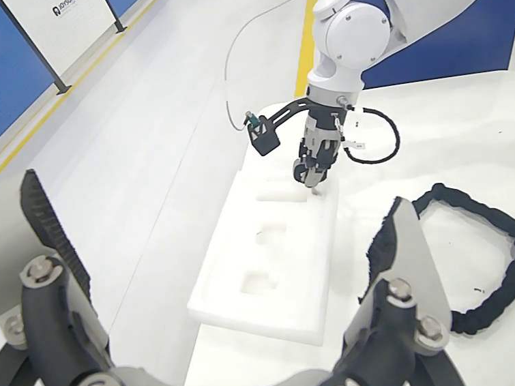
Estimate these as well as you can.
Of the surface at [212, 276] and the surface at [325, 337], the surface at [212, 276] is higher.
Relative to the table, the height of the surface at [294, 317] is 29 mm.
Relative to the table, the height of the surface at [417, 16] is 294 mm.
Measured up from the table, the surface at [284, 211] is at 31 mm.
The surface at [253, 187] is 33 mm above the table.
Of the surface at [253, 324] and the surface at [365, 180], the surface at [253, 324] is higher.
